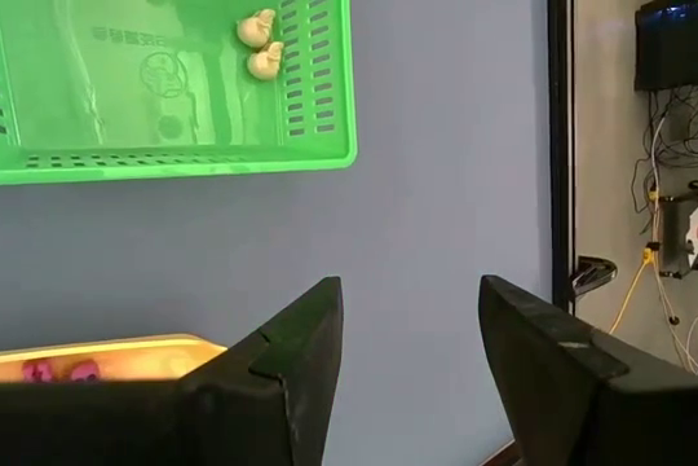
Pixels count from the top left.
<question>Which side edge of the image, left or right, would the yellow tray at (149, 357) reach if pushed sideways along the longest route out?</question>
<answer>right</answer>
<question>Which half of the photo, right or left, would you crop off to get rid of the part of the yellow tray at (149, 357)?</question>
<answer>left</answer>
<question>Suppose the planner flips the frame vertically. Which side, left or right, holds the green basket at (111, 92)?</question>
<answer>left</answer>
